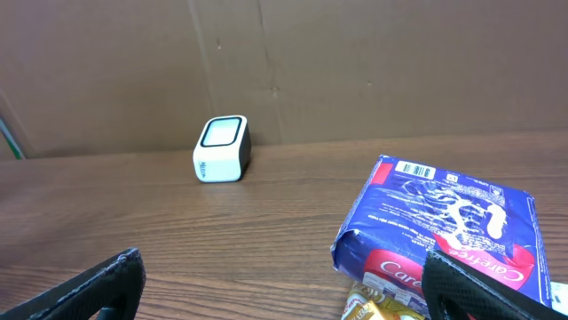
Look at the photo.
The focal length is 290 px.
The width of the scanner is 108 mm.
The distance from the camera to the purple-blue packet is 210 mm.
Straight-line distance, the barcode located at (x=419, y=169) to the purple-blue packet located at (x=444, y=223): 66 mm.
